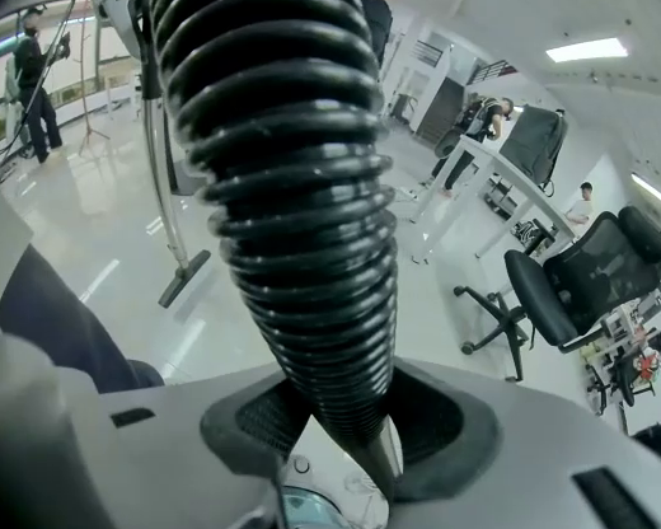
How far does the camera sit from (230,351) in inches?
22.99

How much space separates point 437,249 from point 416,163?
212.2cm

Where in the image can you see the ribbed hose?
(290, 191)

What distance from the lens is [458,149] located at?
3.297ft

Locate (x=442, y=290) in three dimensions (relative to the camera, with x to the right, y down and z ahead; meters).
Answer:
(0.679, 0.160, 1.046)

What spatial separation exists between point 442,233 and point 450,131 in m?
1.888

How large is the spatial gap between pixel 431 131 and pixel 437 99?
0.856 meters

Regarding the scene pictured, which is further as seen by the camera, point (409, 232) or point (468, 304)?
point (409, 232)

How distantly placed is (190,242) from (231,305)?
0.391 metres

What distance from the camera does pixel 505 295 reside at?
1171 mm

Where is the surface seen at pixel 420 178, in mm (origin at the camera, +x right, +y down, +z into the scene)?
(1158, -1137, 2239)

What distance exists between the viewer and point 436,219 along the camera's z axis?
162.6 cm

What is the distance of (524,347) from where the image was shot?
35.95 inches

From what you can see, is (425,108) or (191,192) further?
(425,108)

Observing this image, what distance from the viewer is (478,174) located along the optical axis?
704mm

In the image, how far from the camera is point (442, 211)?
1.806m

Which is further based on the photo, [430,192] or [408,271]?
[430,192]

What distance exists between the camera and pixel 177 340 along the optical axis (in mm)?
548
